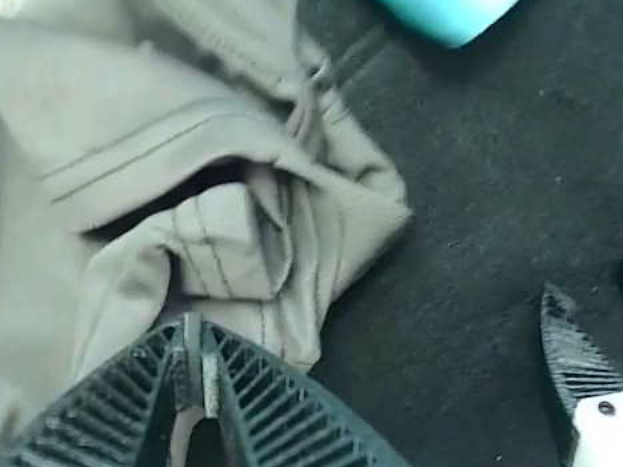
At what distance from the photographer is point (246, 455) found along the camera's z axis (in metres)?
0.089

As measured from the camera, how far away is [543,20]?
0.677 feet

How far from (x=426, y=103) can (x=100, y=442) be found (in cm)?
15.4

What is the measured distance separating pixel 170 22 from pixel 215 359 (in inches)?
4.21

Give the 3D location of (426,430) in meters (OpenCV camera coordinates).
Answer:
(0.041, 0.071, 0.221)

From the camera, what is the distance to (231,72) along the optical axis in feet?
0.589

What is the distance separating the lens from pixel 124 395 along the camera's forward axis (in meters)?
0.100

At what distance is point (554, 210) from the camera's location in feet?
0.712

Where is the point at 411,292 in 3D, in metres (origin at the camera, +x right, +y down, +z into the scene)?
(0.034, 0.021, 0.213)

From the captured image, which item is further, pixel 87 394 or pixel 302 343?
pixel 302 343

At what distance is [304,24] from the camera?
7.60 inches

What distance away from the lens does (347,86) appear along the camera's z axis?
0.199 metres

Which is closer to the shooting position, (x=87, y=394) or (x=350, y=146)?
(x=87, y=394)

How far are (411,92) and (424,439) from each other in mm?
121

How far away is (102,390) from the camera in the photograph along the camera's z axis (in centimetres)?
9.9

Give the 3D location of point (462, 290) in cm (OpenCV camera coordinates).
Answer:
(5.2, 2.0, 21.6)

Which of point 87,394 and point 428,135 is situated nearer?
point 87,394

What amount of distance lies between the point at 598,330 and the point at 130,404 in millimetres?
185

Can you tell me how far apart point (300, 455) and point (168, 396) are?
0.105 ft

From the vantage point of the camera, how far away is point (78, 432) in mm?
89

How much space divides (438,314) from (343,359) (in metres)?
0.036
